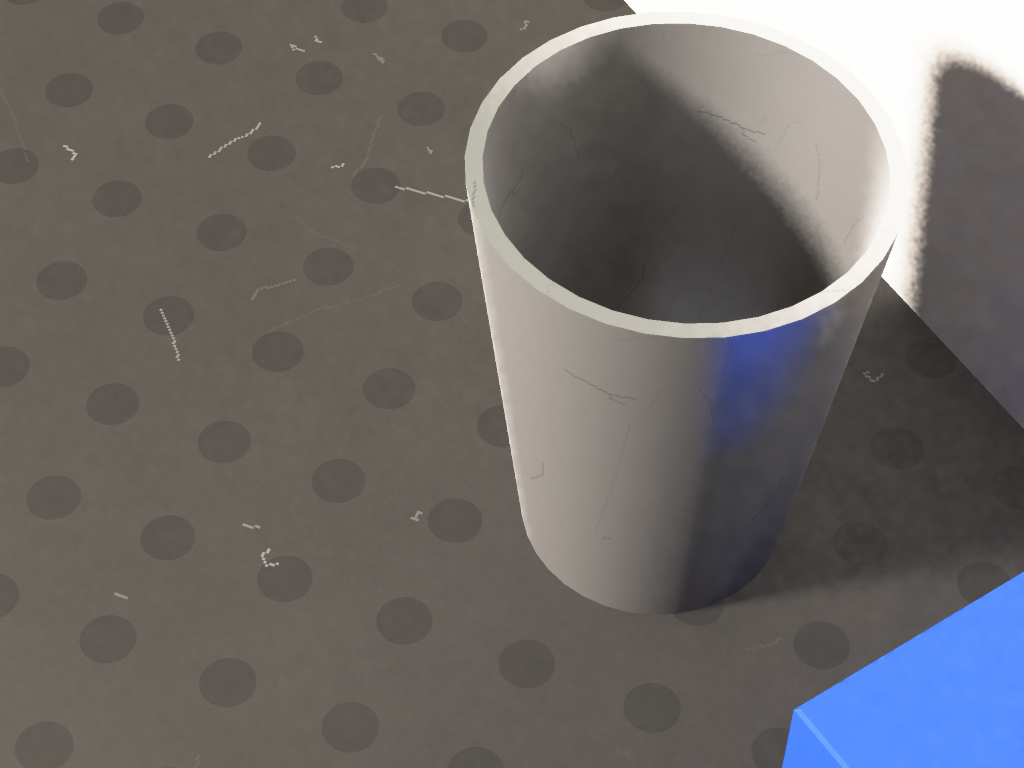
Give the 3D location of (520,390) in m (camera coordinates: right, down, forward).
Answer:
(0.001, 0.001, 0.435)

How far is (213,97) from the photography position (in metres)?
0.560

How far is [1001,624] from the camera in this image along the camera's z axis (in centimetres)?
43.3

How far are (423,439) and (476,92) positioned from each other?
9.8 centimetres

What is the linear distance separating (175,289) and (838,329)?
6.71 inches

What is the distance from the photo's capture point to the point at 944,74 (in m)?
0.476

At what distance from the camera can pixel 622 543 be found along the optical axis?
1.493ft

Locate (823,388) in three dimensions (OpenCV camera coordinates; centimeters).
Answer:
(5.3, 0.1, 42.7)

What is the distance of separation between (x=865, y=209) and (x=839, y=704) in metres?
0.085

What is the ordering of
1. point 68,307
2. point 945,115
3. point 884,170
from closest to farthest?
point 884,170
point 945,115
point 68,307

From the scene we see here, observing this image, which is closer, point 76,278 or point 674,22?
point 674,22

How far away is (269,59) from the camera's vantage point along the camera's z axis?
1.864 feet

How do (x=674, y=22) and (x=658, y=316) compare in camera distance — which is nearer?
(x=674, y=22)

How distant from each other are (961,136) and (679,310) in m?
0.064

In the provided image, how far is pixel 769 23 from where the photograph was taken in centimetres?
52.7

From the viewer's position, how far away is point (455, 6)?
580mm

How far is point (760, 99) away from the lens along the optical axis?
1.458ft
